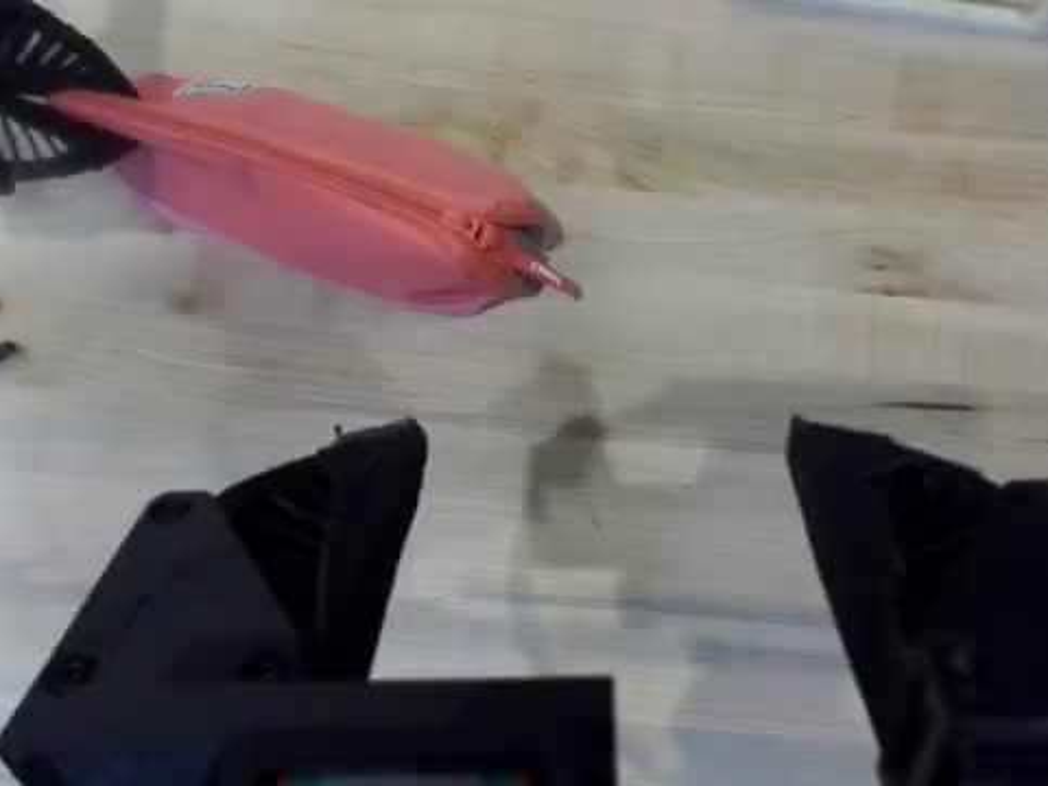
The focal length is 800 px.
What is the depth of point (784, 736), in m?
0.418
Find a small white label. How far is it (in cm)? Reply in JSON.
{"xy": [201, 86], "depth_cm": 37.8}
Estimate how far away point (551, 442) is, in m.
0.428
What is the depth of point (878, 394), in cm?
42.9
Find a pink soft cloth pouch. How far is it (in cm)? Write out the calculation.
Location: (317, 184)
Edges: (50, 98), (543, 262)
Size in pixels = √((543 − 50)² + (262 − 98)²) = 520 px
Physical size ≈ 22.1 cm
Distance from the camera = focal length × physical size / size in pixels = 800 × 22.1 / 520 = 34.0 cm
